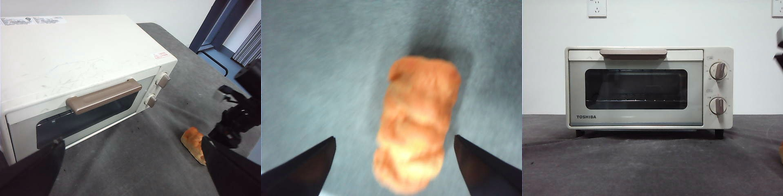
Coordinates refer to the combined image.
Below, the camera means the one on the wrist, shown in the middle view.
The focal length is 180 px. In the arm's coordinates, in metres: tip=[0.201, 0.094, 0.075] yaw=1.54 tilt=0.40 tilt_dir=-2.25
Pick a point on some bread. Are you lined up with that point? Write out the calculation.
Bread: at (416, 123)
Where the gripper would land: (399, 138)
Offset right in the picture ≈ 0.012 m
Offset up in the picture ≈ 0.011 m
Picture right, in the arm's axes = (cos(yaw), sin(yaw)) = (cos(1.54), sin(1.54)) = (0.031, 1.000)
Picture up, in the arm's axes = (-sin(yaw), cos(yaw)) = (-1.000, 0.031)
Move = offset right · picture right + offset up · picture up = 0.012 · (0.031, 1.000) + 0.011 · (-1.000, 0.031) = (-0.011, 0.012) m
Target = tip + move = (0.201, 0.094) + (-0.011, 0.012) = (0.190, 0.106) m
Length of the move = √((-0.011)² + 0.012²) = 0.016 m
Lined up (within 0.02 m)? 0.016 < 0.02, so yes
